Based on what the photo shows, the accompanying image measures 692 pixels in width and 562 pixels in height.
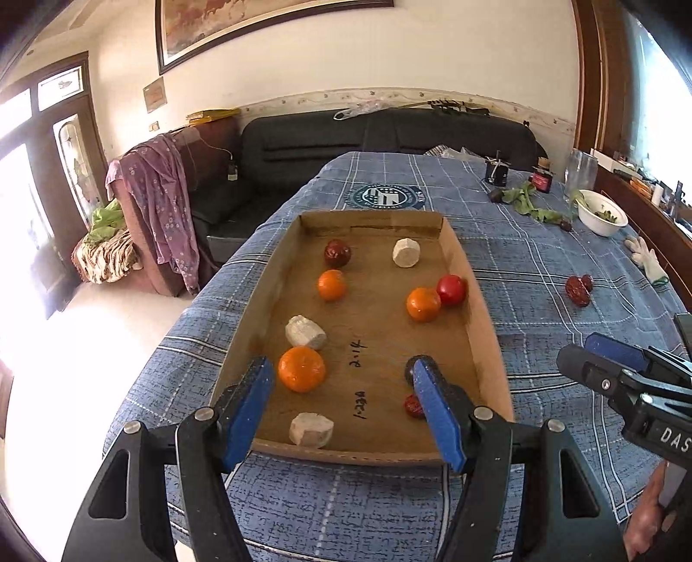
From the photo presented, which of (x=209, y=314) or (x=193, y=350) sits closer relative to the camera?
(x=193, y=350)

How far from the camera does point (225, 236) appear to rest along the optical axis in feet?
3.829

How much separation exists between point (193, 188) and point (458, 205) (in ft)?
4.493

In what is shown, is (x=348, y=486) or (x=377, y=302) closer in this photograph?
(x=348, y=486)

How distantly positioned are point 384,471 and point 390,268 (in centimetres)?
21.8

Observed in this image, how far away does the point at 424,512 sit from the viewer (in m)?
0.113

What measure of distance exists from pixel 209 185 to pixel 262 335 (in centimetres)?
143.9

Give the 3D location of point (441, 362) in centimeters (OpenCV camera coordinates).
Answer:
(8.3, 6.1, 21.1)

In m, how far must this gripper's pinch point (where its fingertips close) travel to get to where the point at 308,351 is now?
0.072

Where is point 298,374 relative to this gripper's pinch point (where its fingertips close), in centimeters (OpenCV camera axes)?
(-3.3, 2.6, 5.3)

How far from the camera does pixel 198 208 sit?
46.35 inches

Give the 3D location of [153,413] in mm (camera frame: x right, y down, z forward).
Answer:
(-168, 108, 172)

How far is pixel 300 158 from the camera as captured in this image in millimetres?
1381

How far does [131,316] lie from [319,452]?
5.941ft

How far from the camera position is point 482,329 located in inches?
8.03

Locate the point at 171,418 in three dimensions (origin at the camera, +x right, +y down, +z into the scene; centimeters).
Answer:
(-14.6, 10.8, 17.1)

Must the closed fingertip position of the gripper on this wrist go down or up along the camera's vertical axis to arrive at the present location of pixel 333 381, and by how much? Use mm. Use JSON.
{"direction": "down", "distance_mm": 38}

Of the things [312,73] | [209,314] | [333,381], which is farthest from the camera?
[312,73]

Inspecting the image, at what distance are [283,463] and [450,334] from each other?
0.585ft

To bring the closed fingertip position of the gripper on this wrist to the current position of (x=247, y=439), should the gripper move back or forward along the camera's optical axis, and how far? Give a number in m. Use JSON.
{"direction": "back", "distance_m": 0.056}

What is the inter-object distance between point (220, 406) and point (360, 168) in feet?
2.056

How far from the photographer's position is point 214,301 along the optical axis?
0.900 ft

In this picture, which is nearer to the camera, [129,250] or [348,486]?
[348,486]

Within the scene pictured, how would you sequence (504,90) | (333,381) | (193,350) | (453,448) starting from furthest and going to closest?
(504,90), (193,350), (333,381), (453,448)

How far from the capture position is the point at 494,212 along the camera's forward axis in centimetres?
41.7

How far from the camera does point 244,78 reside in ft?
4.305

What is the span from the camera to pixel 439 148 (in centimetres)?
104.9
